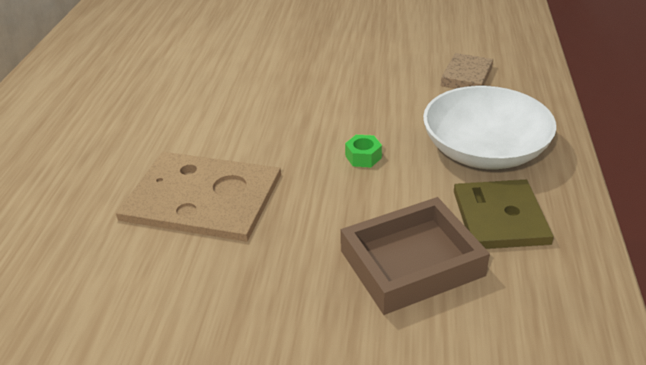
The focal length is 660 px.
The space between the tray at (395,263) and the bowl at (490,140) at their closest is 59 millimetres.
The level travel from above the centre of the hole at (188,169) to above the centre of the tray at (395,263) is 241 millimetres.
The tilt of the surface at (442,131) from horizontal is 38 degrees.
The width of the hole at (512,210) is 13 millimetres.
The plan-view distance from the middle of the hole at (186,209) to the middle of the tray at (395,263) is 209 millimetres.
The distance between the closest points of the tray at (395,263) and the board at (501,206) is 7 millimetres.
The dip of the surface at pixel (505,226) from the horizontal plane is 0 degrees.
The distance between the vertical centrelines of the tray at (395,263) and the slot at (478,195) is 100 millimetres.
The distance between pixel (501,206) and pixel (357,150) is 149 millimetres.
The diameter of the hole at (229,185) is 32 millimetres.
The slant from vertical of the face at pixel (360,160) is 0 degrees.
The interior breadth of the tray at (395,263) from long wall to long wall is 61 millimetres.
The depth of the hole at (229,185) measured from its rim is 5 millimetres.
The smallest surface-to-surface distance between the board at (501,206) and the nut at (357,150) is 84 millimetres.
